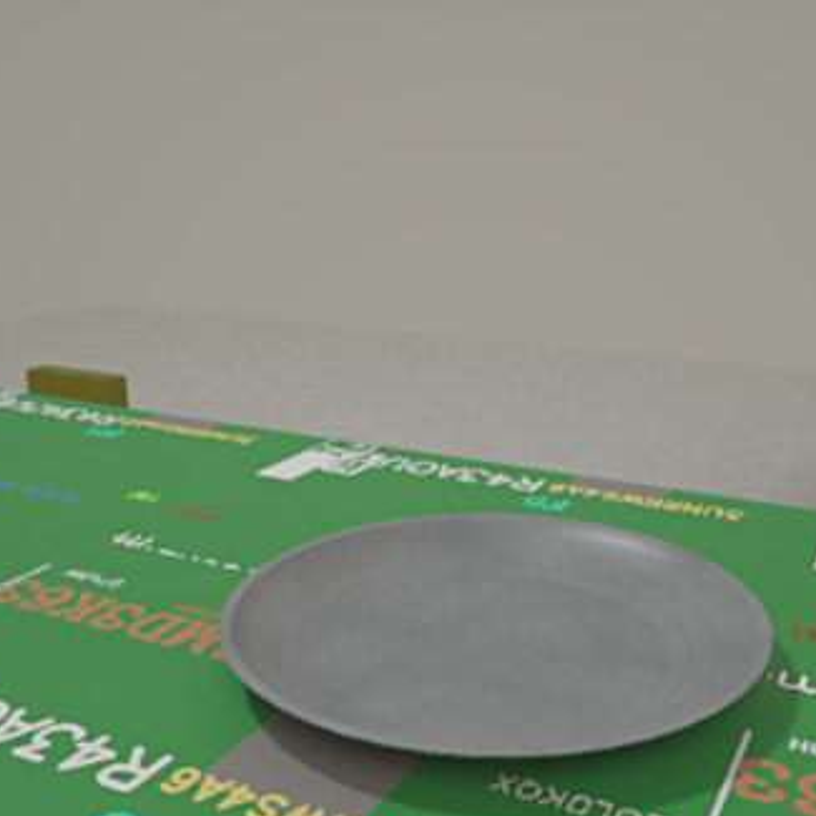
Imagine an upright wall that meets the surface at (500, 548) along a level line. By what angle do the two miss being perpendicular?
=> 26°
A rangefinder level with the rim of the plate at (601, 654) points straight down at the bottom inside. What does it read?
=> 18 millimeters
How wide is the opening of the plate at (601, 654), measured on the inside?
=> 213 millimeters
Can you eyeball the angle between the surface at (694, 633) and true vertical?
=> 67°
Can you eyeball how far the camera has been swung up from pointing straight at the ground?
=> 76°
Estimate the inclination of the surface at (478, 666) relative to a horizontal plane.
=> 0°
